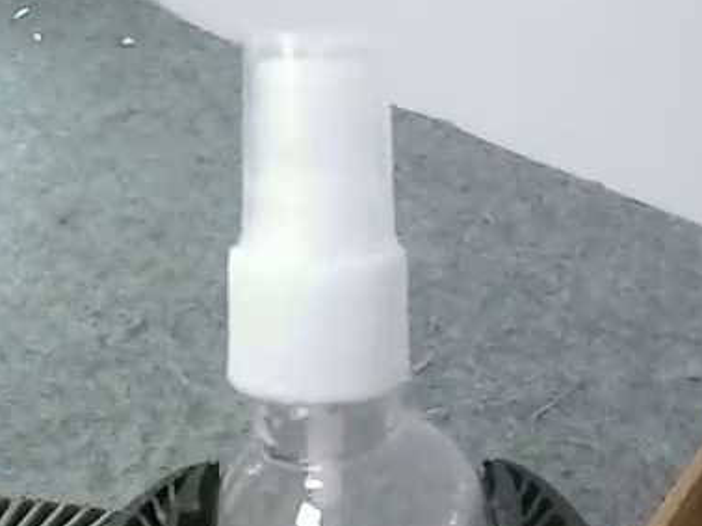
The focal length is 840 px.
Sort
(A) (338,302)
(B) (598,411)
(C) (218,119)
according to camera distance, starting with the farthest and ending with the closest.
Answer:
(C) (218,119)
(B) (598,411)
(A) (338,302)

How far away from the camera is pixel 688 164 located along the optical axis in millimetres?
498

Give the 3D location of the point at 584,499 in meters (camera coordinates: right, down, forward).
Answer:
(0.105, 0.106, 0.368)

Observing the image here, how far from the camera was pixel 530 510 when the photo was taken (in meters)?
0.11

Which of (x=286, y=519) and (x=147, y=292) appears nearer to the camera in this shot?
(x=286, y=519)

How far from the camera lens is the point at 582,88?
512mm

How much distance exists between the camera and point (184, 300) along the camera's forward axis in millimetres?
452

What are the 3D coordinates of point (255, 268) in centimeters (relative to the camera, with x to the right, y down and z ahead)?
(-1.3, 0.1, 11.2)

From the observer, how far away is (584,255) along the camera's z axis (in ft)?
1.58

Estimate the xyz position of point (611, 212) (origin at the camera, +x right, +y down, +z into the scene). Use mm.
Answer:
(159, -31, 509)

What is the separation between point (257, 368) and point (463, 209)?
1.350 ft

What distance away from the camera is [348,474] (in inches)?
4.53

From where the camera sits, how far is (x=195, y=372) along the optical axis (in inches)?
16.29

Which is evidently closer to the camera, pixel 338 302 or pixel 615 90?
pixel 338 302

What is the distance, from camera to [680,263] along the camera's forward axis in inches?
18.73

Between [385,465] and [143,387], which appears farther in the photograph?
[143,387]

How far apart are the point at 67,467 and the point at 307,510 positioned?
29.6cm

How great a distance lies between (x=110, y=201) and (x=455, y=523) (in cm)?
42.9

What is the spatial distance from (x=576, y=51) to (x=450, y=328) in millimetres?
188

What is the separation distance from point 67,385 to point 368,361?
335 mm

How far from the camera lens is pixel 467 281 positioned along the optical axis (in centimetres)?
46.7

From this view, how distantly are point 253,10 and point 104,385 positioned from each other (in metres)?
0.34

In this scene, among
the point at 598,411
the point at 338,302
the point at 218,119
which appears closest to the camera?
the point at 338,302
